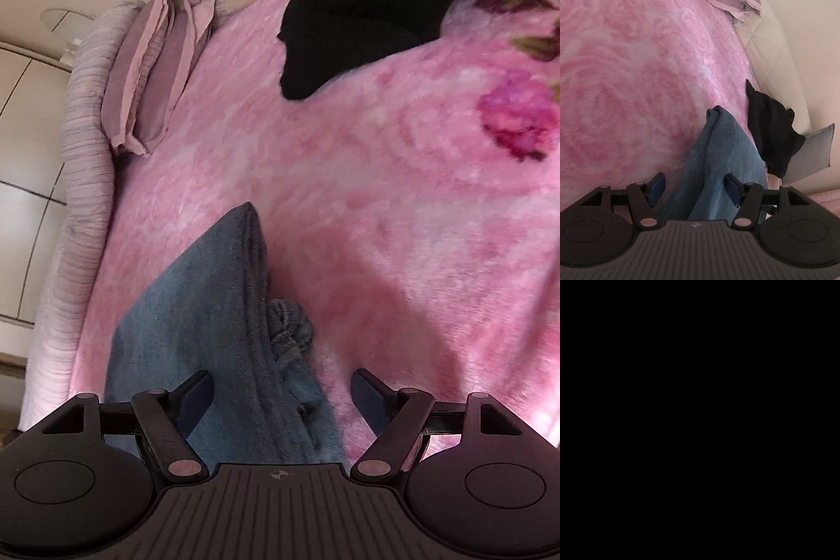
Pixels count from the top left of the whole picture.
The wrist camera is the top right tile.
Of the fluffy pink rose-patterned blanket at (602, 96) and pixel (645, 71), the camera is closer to the fluffy pink rose-patterned blanket at (602, 96).
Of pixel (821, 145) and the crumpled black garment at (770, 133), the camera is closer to the crumpled black garment at (770, 133).
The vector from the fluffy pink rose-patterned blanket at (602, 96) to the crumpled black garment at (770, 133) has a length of 52.9 cm.
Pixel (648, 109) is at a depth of 15.4 cm.
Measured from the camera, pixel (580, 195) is 8.2 cm away.
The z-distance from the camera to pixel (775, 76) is 72.5 cm.
